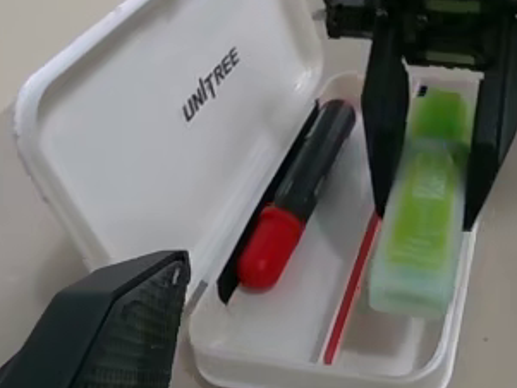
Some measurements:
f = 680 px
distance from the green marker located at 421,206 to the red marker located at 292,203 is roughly 6.9cm
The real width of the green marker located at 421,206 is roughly 2.5cm.
